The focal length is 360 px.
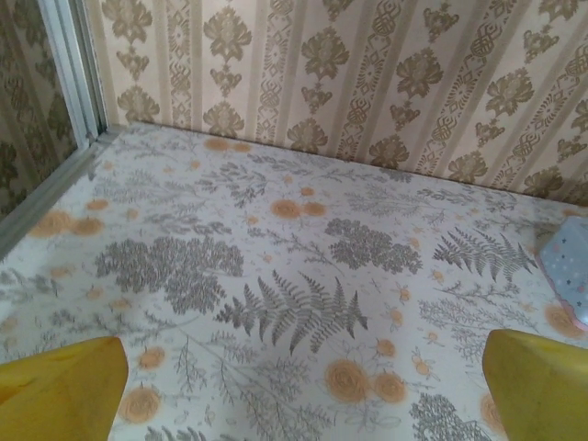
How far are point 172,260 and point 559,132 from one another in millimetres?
608

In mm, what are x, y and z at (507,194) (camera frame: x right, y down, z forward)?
(369, -47, 622)

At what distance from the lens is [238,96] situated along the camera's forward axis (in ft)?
1.85

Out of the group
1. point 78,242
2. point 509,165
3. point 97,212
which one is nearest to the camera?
point 78,242

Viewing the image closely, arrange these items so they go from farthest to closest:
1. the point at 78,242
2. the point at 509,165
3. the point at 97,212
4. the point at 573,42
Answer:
the point at 509,165
the point at 573,42
the point at 97,212
the point at 78,242

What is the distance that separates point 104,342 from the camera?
8.7cm

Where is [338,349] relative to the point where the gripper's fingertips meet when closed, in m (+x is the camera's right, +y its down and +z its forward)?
(0.039, 0.091, 0.255)

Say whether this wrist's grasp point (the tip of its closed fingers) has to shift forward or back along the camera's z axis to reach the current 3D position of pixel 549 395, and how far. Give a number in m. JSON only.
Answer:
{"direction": "back", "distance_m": 0.023}

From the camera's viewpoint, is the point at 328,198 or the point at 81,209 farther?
the point at 328,198

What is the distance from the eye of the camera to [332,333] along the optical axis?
0.36 metres

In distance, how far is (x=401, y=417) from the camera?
1.018ft

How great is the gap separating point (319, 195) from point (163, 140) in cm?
26.4

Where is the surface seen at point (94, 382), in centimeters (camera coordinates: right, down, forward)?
(-4.7, 3.7, 8.2)

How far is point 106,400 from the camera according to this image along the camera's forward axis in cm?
8.6

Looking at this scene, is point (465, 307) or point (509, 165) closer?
point (465, 307)

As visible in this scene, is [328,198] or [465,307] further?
[328,198]

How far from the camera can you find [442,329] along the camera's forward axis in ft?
1.27

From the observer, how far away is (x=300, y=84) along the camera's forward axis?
54.6 cm

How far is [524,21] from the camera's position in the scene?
1.532ft

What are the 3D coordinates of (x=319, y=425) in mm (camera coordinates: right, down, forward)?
(18, 170, 294)

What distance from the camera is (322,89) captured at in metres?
0.55

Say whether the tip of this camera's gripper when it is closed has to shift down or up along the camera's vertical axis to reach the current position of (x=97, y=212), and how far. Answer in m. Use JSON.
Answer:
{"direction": "up", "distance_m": 0.044}

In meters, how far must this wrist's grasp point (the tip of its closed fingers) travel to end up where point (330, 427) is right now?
0.24

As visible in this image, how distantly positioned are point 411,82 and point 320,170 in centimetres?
18.8

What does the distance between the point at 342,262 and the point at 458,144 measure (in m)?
0.32

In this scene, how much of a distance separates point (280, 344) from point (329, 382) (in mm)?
56

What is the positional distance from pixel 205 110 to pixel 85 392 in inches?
22.06
